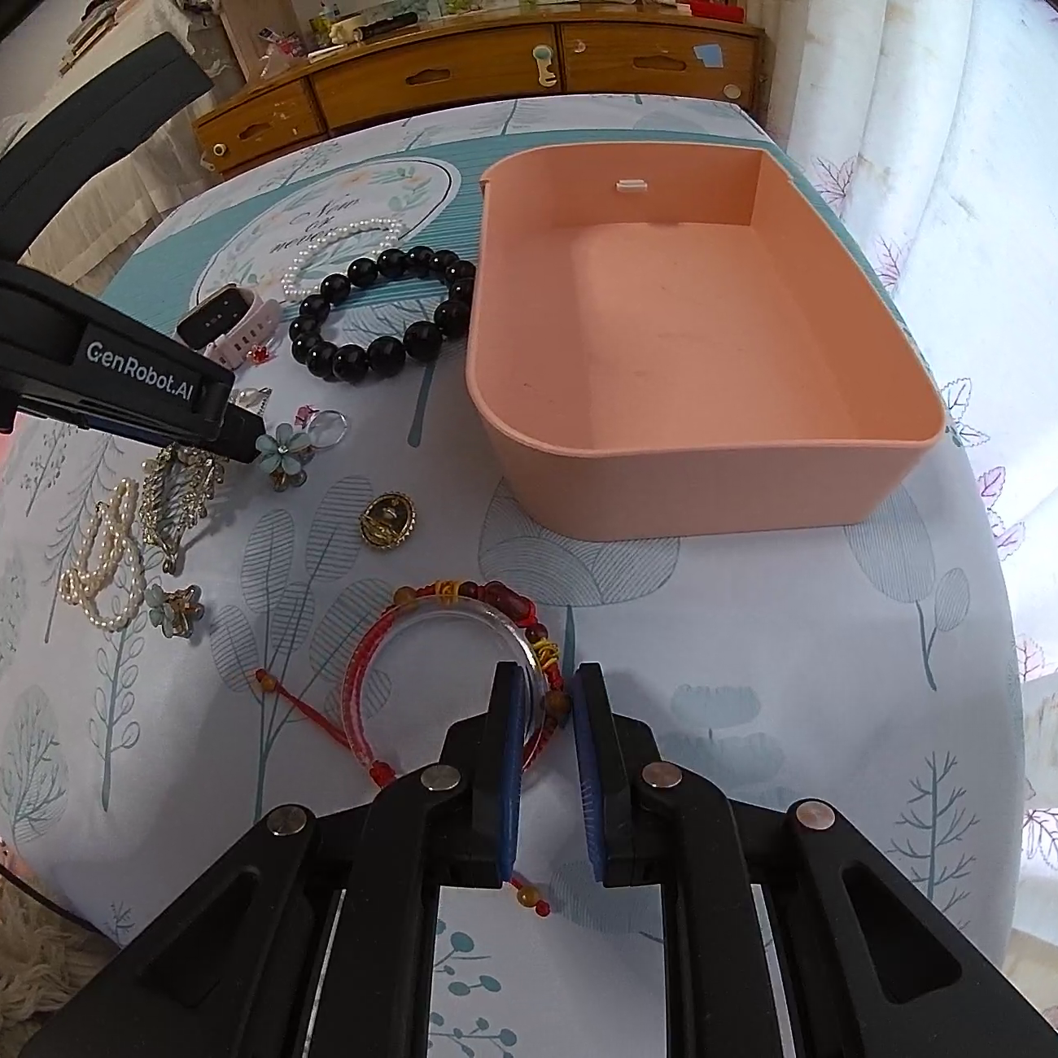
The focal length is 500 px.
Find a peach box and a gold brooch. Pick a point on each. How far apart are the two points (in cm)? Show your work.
Peach box: pixel (687, 358), depth ≈ 17.0 cm
Gold brooch: pixel (389, 519), depth ≈ 15.7 cm
Difference across the image ≈ 12.1 cm
Depth difference = 17.0 − 15.7 = 1.3 cm
Total distance = √(difference across the image² + depth difference²) = √(12.1² + 1.3²) = 12.2 cm
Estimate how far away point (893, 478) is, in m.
0.111
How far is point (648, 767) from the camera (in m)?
0.079
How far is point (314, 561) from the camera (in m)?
0.156
